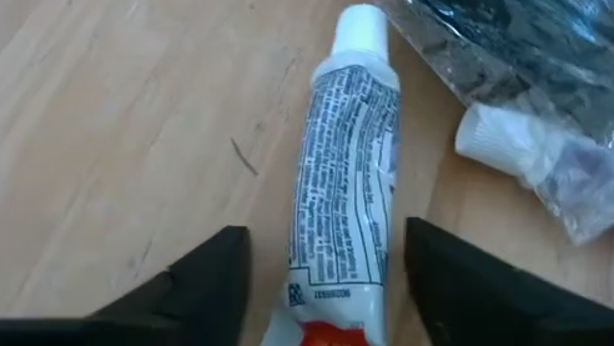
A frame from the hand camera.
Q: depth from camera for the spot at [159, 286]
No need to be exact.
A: 0.07 metres.
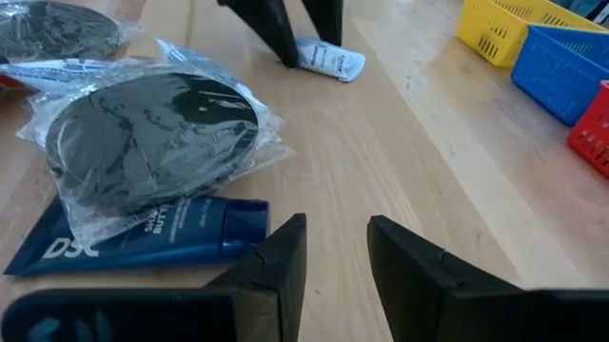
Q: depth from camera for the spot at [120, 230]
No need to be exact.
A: 0.13 metres.
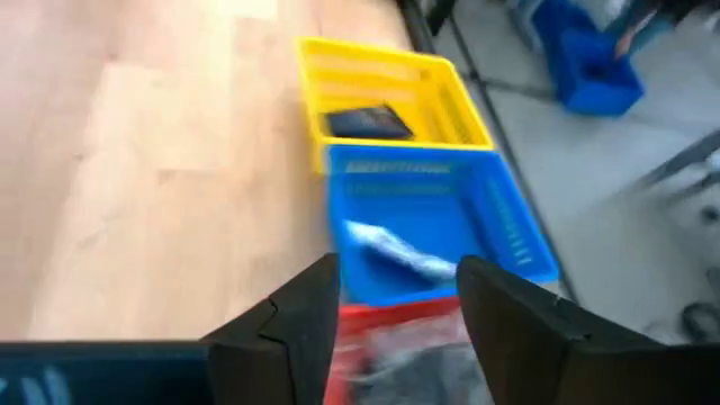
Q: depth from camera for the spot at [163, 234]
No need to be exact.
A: 0.23 metres.
